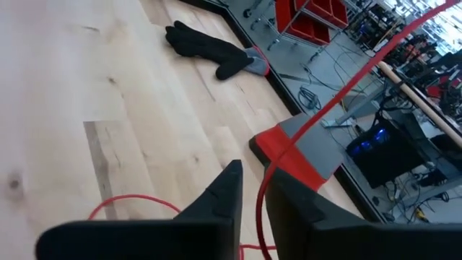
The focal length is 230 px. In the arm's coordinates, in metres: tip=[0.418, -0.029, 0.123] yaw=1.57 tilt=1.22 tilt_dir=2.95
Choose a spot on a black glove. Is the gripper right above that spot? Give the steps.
Black glove: at (209, 47)
Spot straight below the gripper: (168, 257)
Error right in the image ≈ -0.005 m (measured parallel to the ground, though from here the point appears right of the landing spot)
Error up in the image ≈ 0.342 m
Image right, in the arm's axes = (cos(yaw), sin(yaw)) = (cos(1.57), sin(1.57)) = (0.001, 1.000)
Image up, in the arm's axes = (-sin(yaw), cos(yaw)) = (-1.000, 0.001)
Move = error right * image right + error up * image up = -0.005 * (0.001, 1.000) + 0.342 * (-1.000, 0.001) = (-0.342, -0.005) m
New position = tip + move = (0.418, -0.029) + (-0.342, -0.005) = (0.076, -0.034) m
Distance to move = sqrt((-0.342)^2 + (-0.005)^2) = 0.342 m
Lined up (within 0.02 m)? 0.342 >= 0.02, so no
